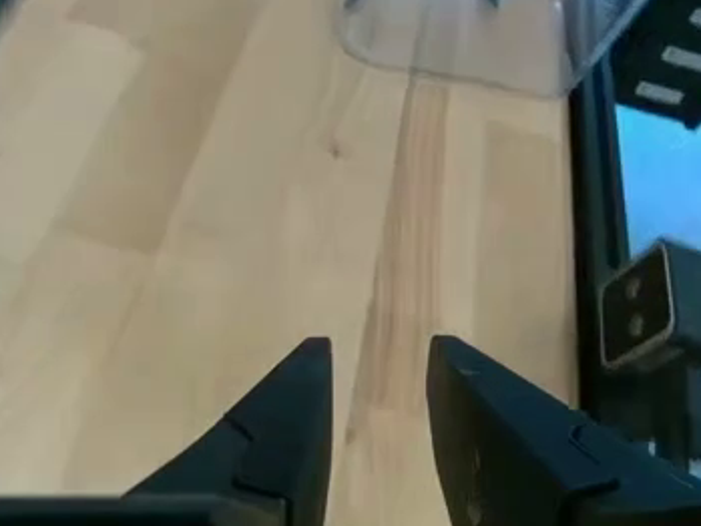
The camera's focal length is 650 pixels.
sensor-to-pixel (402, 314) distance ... 28.8 centimeters
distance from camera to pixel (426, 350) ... 28.1 centimeters
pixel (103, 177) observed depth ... 29.3 centimeters
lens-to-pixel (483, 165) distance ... 35.1 centimeters
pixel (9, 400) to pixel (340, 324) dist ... 13.2 centimeters
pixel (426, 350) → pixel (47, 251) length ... 16.6 centimeters
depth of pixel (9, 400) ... 23.1 centimeters
